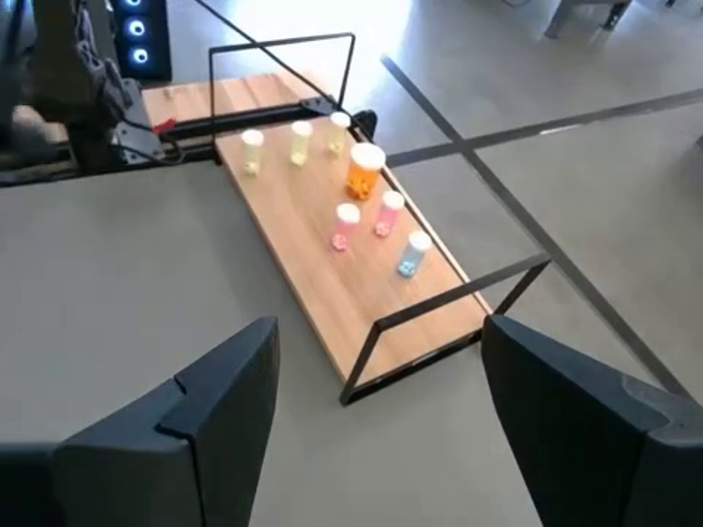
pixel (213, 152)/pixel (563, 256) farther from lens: pixel (563, 256)
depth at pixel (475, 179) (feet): 7
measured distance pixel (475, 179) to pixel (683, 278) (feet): 3
